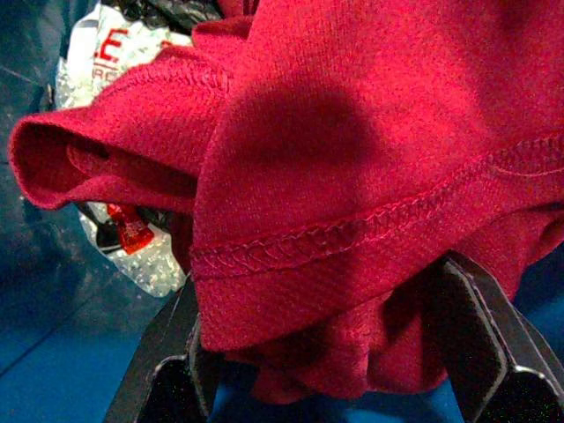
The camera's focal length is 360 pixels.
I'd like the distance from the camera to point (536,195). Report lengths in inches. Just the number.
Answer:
3.7
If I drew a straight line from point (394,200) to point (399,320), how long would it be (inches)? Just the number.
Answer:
1.7
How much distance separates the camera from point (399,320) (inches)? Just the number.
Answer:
4.0
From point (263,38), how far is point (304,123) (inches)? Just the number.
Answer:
0.7
